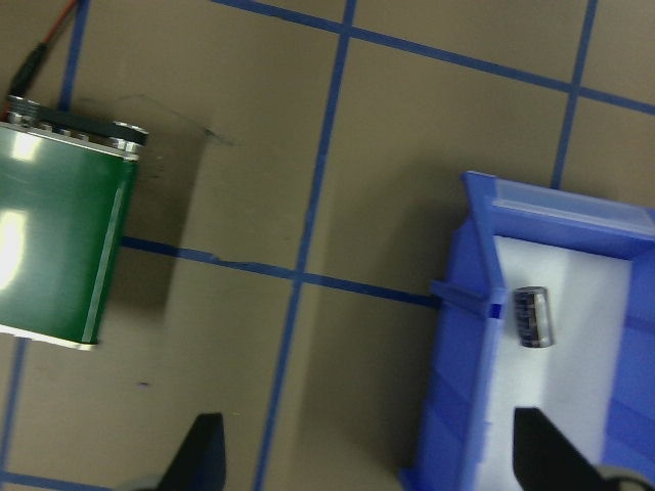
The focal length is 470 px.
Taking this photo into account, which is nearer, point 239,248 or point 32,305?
point 32,305

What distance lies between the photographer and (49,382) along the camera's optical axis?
45.5 centimetres

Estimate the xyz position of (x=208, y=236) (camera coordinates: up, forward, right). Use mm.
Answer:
(5, 447, -118)

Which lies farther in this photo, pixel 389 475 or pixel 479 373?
pixel 389 475

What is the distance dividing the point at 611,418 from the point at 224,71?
0.511 metres

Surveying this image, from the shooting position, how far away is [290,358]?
471 mm

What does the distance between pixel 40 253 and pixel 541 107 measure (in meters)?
0.479

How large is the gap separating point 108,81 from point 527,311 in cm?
45.5

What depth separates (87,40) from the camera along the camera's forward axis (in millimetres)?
444

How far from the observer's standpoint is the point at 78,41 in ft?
1.446

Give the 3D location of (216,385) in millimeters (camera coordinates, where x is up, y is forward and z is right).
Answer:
(-141, 466, -115)

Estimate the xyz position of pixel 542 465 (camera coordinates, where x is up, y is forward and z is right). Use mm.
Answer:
(-59, 123, 55)

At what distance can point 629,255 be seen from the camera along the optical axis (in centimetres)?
46.7

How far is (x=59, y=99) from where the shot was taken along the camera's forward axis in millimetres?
441

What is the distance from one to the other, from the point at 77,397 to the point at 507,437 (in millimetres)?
422

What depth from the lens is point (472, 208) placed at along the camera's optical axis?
1.283ft

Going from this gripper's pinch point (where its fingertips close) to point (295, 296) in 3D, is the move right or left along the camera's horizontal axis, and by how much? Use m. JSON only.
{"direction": "left", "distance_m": 0.049}

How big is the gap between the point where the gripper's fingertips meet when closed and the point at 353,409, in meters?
0.343

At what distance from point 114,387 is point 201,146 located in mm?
248

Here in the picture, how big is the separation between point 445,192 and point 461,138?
57mm

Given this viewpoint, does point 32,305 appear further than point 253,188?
No

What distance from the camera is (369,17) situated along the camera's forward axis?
1.524 ft

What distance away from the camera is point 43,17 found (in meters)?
0.441

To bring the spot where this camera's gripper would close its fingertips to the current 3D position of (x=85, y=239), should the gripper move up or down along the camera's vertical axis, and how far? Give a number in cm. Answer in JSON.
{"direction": "up", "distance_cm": 6.2}

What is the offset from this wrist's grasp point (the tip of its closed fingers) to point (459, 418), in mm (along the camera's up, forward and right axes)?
(-86, 231, 93)
